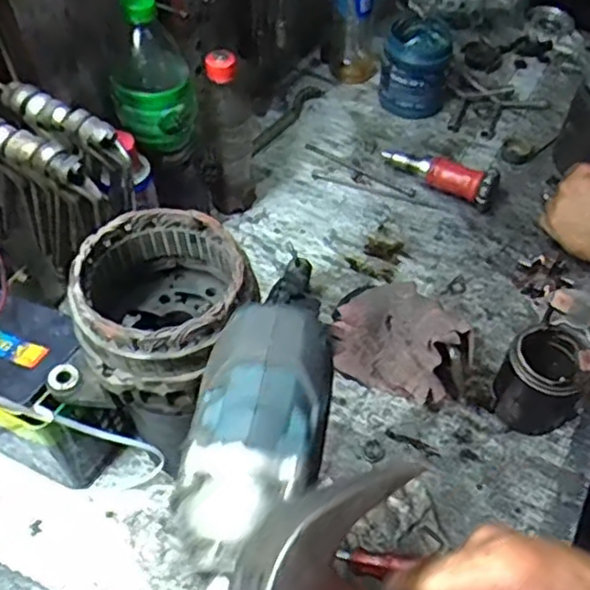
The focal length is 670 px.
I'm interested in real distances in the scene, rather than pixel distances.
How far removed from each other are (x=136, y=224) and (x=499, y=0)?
2.840 feet

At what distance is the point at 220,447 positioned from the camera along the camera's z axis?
28.7 cm

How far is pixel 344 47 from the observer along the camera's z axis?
1021mm

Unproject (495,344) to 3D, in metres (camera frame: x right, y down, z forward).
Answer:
(0.224, 0.055, 0.732)

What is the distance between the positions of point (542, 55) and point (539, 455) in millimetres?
722

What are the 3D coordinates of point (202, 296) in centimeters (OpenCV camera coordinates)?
(-7.4, 0.2, 55.8)

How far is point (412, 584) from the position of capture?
25.6 cm

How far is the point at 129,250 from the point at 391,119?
1.884ft

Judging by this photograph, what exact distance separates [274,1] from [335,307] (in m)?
0.369

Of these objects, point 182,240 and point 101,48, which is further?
point 101,48

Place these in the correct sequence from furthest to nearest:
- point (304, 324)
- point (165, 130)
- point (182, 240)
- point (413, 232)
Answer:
point (413, 232)
point (165, 130)
point (182, 240)
point (304, 324)

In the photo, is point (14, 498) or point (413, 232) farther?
point (413, 232)

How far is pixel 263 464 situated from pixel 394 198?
64.8 centimetres

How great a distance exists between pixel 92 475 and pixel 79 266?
24.9 cm

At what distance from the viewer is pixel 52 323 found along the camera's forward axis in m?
0.578

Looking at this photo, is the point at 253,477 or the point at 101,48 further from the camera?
the point at 101,48

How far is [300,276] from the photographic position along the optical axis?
2.356ft

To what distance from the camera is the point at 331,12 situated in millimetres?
989

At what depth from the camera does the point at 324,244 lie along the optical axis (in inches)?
32.76

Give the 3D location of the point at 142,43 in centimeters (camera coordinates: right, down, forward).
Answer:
(-13.6, -22.6, 65.2)

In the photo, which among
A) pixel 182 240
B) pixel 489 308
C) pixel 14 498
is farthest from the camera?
pixel 489 308

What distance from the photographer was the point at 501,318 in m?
0.760

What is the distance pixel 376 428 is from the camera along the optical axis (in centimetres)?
66.2
